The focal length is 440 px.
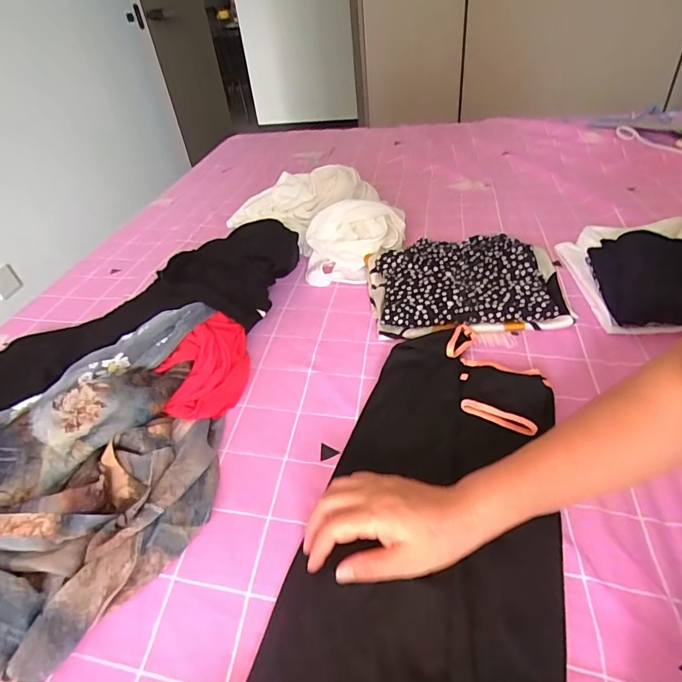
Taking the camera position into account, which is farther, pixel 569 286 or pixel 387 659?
pixel 569 286

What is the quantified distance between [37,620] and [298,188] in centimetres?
89.6

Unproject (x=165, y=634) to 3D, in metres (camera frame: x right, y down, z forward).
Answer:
(-0.158, 0.264, 0.399)

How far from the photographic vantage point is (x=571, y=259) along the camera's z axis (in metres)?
0.802

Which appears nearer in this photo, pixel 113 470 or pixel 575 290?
pixel 113 470

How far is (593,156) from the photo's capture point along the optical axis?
123.5cm

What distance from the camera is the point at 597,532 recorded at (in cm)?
44.8

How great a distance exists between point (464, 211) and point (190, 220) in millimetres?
691

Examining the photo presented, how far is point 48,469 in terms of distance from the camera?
494 millimetres

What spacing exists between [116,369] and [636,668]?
2.099ft

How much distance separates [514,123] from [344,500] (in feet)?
5.071

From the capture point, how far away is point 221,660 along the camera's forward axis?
1.258 feet

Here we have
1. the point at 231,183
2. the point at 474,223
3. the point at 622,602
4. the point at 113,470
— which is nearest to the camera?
the point at 622,602

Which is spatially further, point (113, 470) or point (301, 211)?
point (301, 211)

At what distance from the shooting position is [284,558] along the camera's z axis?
0.441 m

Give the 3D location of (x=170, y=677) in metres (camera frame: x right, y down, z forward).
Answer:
(-0.145, 0.288, 0.378)

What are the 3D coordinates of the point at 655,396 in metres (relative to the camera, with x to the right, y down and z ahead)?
(0.254, 0.045, 0.358)

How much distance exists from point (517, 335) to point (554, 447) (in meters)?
0.320

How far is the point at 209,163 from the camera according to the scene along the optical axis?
4.963ft

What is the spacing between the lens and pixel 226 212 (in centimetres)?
113.1

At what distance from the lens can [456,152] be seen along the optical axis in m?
1.406

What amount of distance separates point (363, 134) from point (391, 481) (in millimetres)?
1468

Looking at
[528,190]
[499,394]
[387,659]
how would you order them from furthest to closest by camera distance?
[528,190], [499,394], [387,659]
